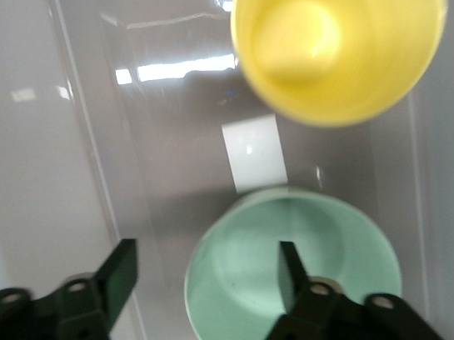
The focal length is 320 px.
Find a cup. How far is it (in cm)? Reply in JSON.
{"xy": [338, 27], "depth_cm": 18.9}
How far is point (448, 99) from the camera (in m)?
0.20
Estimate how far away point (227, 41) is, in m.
0.20
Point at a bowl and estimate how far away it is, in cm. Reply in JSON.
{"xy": [242, 273], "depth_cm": 23.1}
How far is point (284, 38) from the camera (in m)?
0.20
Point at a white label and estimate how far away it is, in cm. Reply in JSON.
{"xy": [252, 157], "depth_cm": 21.6}
